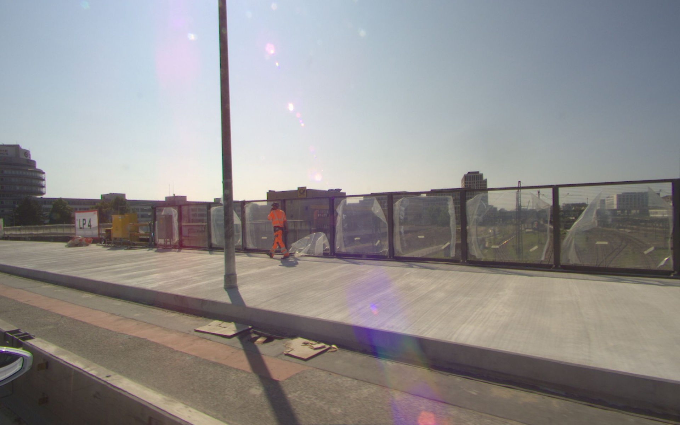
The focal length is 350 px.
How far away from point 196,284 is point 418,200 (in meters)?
5.85

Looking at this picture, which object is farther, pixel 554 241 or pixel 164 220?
pixel 164 220

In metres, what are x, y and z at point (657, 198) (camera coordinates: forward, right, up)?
(6.79, 6.19, 0.38)

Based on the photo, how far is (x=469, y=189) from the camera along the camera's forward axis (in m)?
8.60

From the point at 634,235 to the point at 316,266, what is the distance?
697 cm

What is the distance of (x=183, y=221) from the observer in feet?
50.1

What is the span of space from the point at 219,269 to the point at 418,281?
17.0ft

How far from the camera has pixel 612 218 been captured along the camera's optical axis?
7.22 meters

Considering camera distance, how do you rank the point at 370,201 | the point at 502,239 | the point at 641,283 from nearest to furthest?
the point at 641,283
the point at 502,239
the point at 370,201

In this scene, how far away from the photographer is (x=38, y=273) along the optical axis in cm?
1013

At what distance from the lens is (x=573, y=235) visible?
7546 mm

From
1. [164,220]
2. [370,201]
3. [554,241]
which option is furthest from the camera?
[164,220]

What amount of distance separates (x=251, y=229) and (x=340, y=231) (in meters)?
3.90

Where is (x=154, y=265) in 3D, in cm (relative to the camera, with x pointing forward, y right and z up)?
(1006, -537, -129)

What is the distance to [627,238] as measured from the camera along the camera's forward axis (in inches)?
279

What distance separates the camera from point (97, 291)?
8028mm

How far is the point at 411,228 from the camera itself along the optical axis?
9.55 m

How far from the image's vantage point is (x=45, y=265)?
35.1 ft

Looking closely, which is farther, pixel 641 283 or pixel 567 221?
pixel 567 221

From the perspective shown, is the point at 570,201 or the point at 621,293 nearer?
the point at 621,293

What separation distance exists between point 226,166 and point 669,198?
868 centimetres

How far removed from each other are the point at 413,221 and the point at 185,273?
19.8 ft

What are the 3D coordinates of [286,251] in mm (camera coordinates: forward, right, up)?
(10478, -1620, -960)
